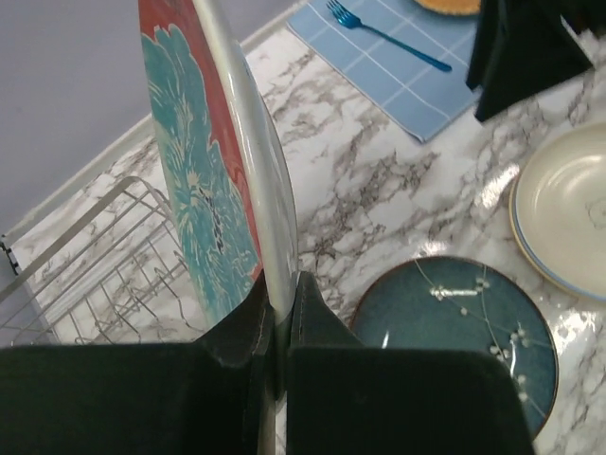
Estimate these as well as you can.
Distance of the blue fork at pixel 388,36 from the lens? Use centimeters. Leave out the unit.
54.4
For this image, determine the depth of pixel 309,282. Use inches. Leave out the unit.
5.1
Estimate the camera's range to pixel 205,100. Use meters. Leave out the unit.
0.178
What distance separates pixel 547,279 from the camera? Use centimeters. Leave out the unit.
41.7
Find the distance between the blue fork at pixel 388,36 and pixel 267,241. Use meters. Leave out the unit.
0.550
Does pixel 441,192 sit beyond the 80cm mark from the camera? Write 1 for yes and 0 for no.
0
